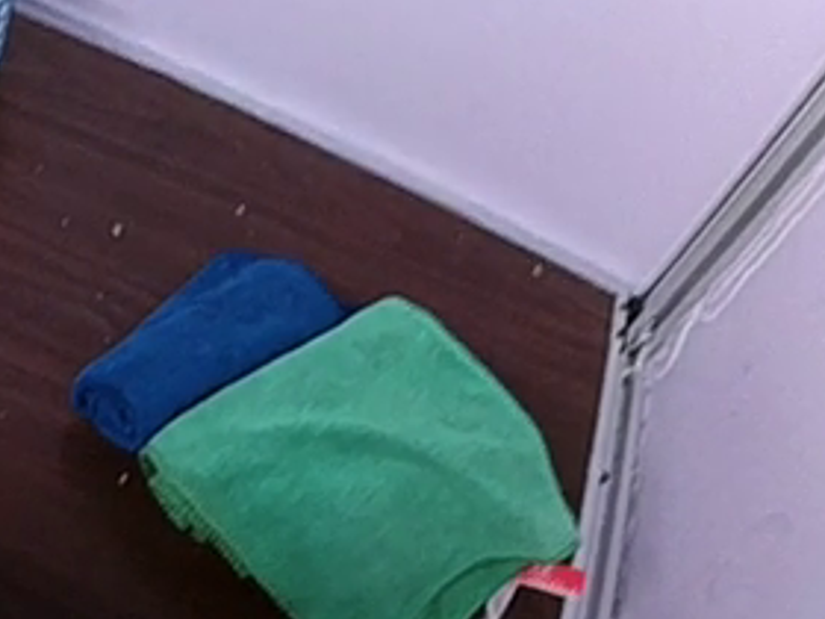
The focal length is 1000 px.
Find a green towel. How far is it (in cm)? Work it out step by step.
Position in the image: (369, 473)
Edges: (269, 367), (471, 616)
Size in pixels = sqrt((471 - 269)**2 + (616 - 367)**2) = 321 px
Real size ~ 16.1 cm
Distance from the camera = focal length * real size / size in pixels = 1000 * 16.1 / 321 = 50.2 cm
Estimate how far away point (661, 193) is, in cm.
68.2
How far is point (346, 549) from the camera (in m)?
0.463
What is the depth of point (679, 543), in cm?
56.0
